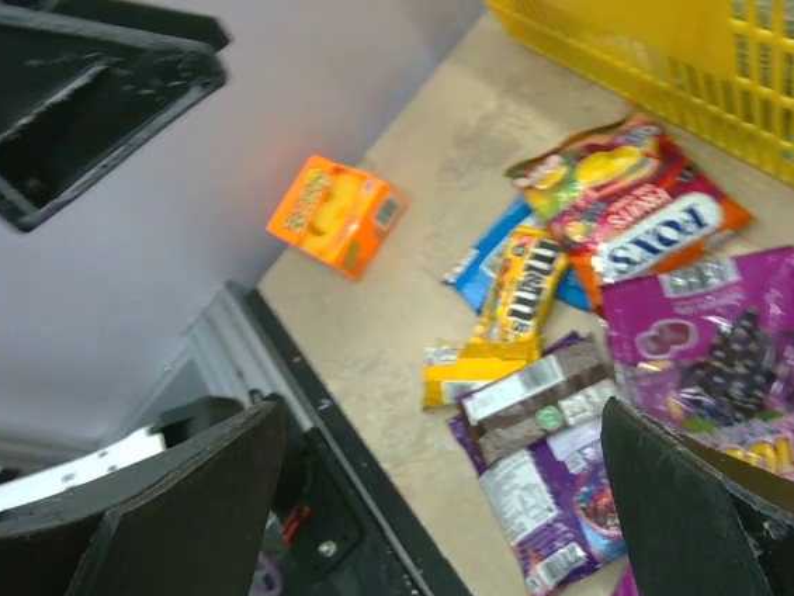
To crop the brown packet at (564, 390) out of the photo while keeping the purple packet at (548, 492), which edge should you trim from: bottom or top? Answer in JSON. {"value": "top"}
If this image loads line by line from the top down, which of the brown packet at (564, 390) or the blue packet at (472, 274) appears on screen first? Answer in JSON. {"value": "the blue packet"}
